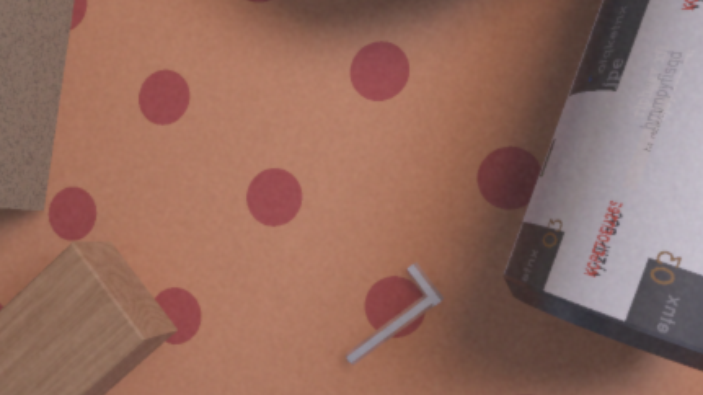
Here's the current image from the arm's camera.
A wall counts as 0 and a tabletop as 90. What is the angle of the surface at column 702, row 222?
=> 89 degrees.
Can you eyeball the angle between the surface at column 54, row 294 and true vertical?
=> 90 degrees.
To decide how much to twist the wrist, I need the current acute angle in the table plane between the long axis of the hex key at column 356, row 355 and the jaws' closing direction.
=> 39 degrees.
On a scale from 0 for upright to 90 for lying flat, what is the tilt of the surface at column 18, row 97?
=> 0 degrees.
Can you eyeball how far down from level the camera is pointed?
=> 78 degrees.
